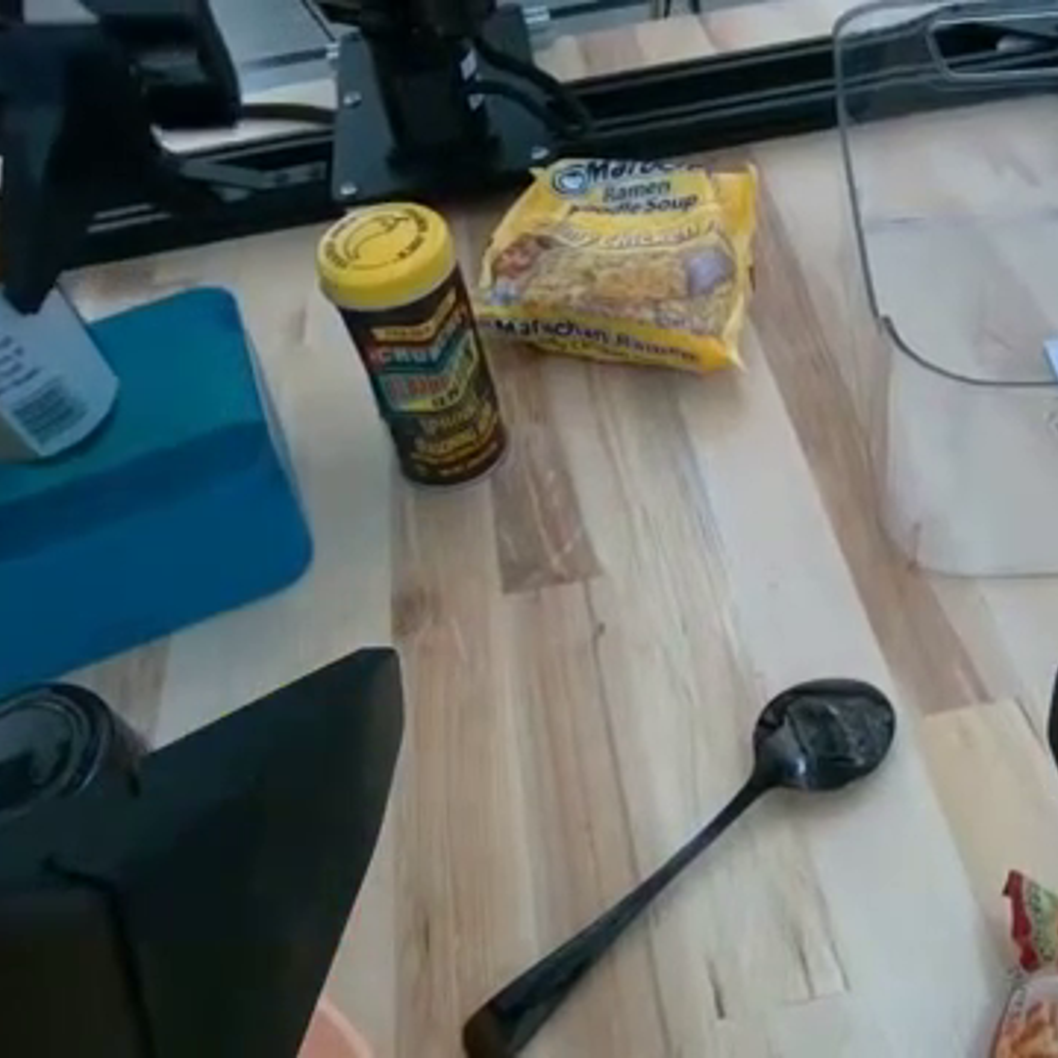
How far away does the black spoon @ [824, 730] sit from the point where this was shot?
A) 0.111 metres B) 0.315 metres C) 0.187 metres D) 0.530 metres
B

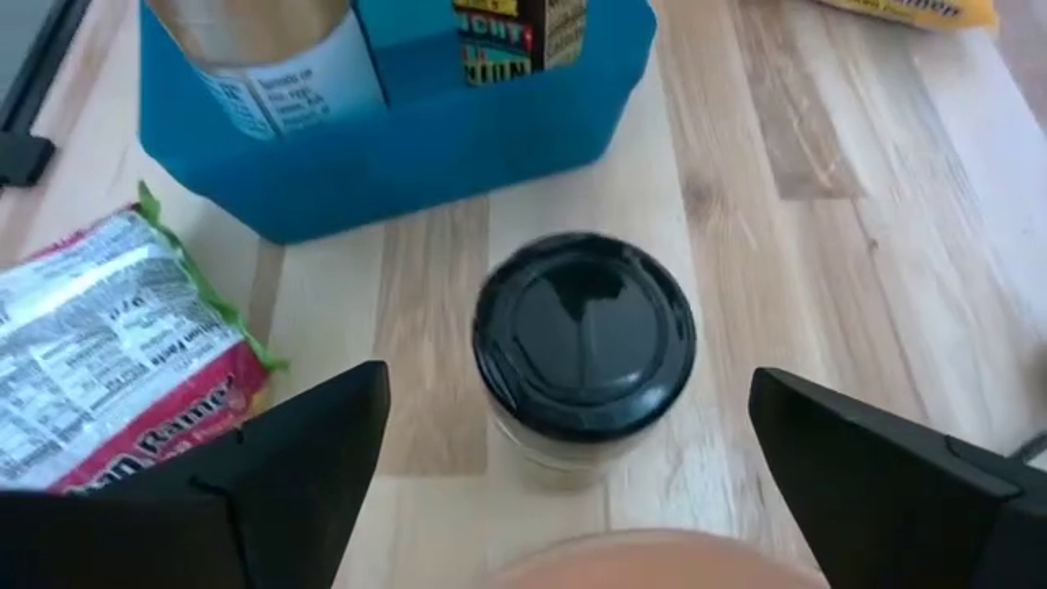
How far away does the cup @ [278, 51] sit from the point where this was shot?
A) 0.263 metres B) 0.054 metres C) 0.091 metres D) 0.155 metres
D

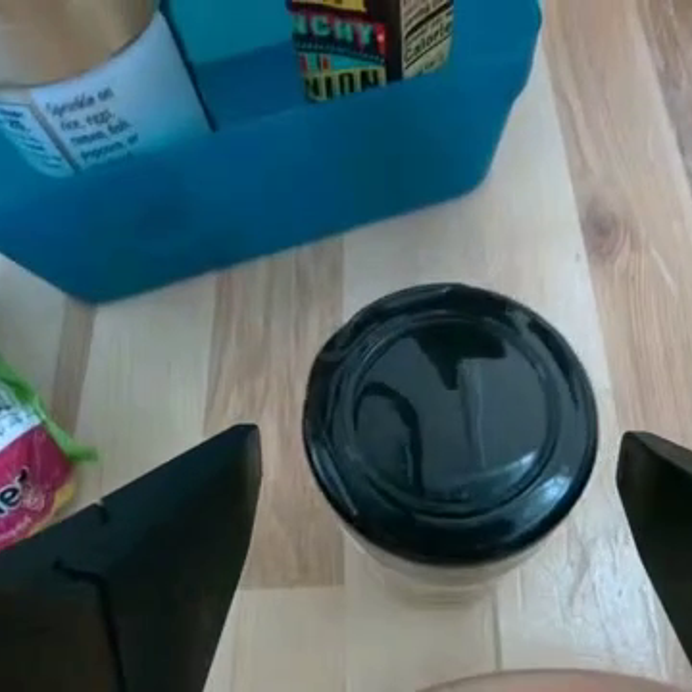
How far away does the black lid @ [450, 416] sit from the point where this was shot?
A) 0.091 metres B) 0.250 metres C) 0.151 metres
A

